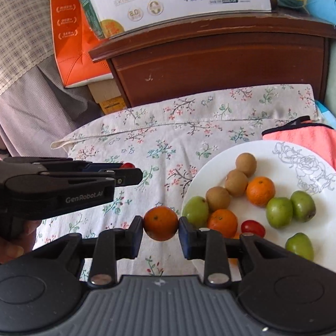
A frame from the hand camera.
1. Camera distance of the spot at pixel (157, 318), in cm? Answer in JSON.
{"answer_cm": 4.0}
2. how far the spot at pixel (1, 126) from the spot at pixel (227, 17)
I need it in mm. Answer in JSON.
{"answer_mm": 687}
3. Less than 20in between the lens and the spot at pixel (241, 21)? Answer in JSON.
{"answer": true}
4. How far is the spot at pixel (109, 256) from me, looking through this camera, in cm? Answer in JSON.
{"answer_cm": 6.8}
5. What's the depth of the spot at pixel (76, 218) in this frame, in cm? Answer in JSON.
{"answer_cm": 27.3}
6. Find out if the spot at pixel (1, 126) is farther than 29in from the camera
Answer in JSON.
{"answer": false}
